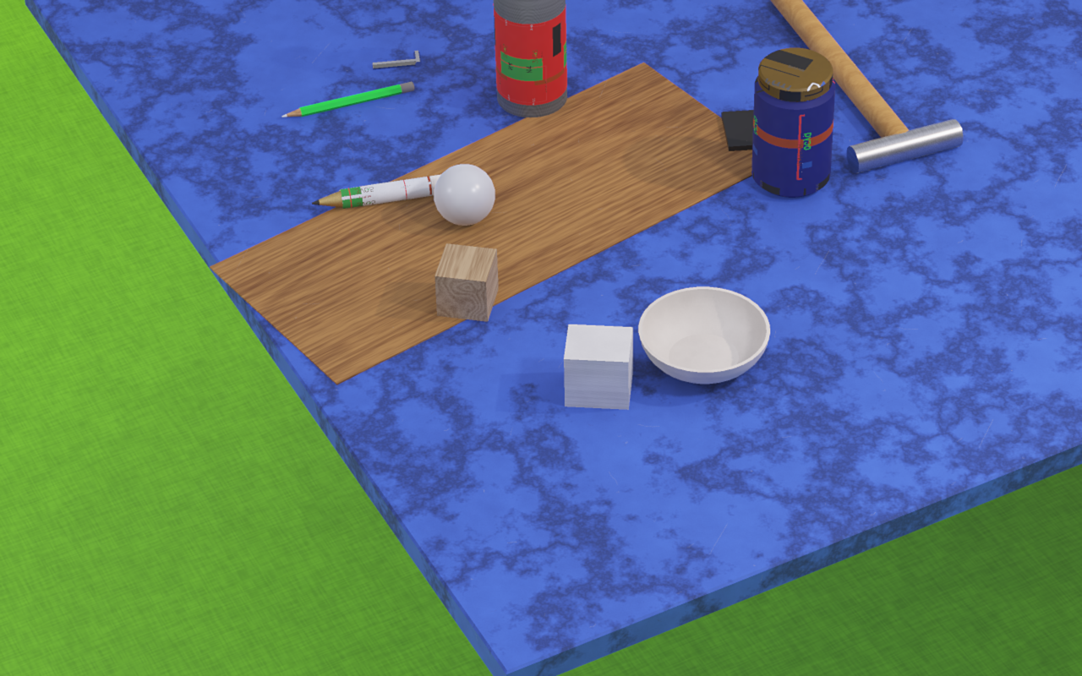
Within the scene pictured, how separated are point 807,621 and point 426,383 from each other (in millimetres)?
805

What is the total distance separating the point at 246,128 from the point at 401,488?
0.538m

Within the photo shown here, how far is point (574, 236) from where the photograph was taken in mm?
2686

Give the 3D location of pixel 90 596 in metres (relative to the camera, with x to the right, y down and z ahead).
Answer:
(-0.502, 0.288, 3.239)

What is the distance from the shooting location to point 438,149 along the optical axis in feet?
9.165

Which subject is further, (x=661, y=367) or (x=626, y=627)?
(x=661, y=367)

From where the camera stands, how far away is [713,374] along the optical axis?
2.489 m

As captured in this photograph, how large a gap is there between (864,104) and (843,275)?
237mm

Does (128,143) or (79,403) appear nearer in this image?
(128,143)

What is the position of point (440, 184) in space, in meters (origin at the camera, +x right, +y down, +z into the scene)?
(-0.092, -0.141, 2.673)

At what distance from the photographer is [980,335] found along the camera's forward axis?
2.570 m

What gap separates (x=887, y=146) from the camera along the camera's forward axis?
2741 mm

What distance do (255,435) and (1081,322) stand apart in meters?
1.188

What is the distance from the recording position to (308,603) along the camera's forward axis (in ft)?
10.574

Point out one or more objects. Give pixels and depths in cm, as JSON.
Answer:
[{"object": "jar", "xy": [793, 122], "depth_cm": 265.8}, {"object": "block", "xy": [598, 367], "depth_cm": 247.7}]

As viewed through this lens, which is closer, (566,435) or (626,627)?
(626,627)

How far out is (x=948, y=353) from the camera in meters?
2.553

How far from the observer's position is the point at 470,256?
2.593 meters
